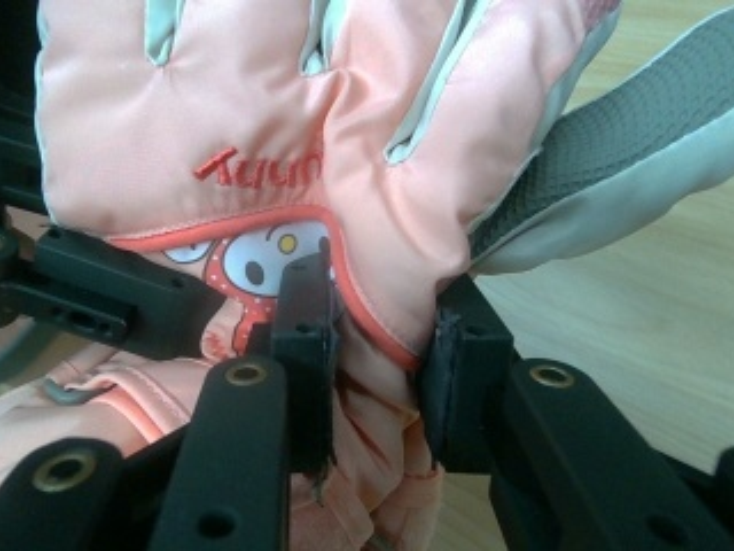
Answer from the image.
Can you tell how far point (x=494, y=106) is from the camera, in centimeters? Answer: 7.7 centimeters.
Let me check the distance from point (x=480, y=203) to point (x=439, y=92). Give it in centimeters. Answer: Close to 1.9 centimeters.
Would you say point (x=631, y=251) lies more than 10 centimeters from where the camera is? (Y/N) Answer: Y
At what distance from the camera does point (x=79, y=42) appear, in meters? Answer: 0.081 meters or so.
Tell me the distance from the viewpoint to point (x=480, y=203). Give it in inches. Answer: That's 3.2 inches.
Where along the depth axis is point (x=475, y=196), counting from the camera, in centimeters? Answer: Around 8.1 centimeters.
